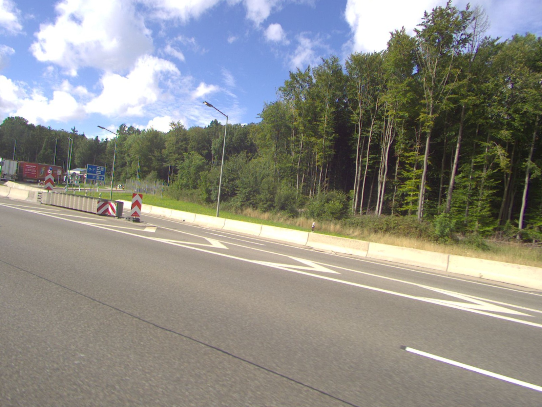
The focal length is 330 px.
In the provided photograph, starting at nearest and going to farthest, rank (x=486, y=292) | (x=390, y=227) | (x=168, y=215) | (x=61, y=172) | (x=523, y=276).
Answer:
(x=486, y=292) < (x=523, y=276) < (x=168, y=215) < (x=390, y=227) < (x=61, y=172)

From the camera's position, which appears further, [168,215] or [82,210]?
[168,215]

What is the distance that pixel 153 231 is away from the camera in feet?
50.1

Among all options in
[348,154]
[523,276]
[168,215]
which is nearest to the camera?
[523,276]

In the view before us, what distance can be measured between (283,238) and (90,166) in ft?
125

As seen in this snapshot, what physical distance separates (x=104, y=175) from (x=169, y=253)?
44.4 meters

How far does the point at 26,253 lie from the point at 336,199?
31.1m

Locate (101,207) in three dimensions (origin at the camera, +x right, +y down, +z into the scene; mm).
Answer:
(-9778, 222, 18853)

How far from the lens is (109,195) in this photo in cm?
4822

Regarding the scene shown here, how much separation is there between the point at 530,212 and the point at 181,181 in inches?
2327

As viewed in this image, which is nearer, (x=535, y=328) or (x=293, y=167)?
(x=535, y=328)

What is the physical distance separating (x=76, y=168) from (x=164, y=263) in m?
45.3

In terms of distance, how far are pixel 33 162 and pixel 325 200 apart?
60297 mm

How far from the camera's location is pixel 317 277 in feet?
29.0

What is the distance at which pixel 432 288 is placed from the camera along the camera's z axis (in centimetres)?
973

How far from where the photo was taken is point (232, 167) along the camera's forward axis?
1796 inches

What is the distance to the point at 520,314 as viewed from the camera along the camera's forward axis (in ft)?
24.8

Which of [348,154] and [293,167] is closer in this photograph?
[293,167]

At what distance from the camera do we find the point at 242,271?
26.6 ft

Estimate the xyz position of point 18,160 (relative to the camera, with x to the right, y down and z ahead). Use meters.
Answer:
(-46.83, -7.73, 60.15)

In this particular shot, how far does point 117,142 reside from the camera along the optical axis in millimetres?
38524

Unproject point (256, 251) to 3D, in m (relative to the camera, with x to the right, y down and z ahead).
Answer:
(-0.57, 1.78, 12.98)

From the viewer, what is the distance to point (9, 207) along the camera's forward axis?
1753 cm
